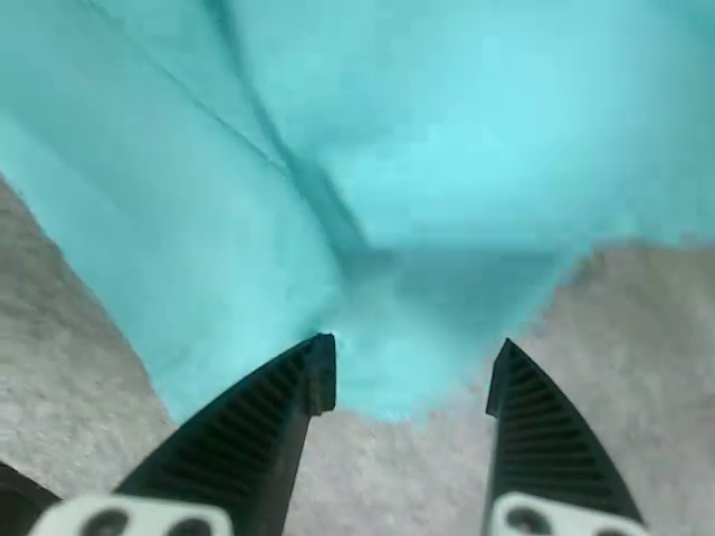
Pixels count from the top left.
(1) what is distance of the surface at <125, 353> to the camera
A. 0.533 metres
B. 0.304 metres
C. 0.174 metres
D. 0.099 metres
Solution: C
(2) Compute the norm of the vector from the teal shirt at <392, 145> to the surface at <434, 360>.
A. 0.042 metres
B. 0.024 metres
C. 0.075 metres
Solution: C
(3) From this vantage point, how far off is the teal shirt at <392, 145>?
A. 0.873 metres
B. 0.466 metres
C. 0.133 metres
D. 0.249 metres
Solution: C
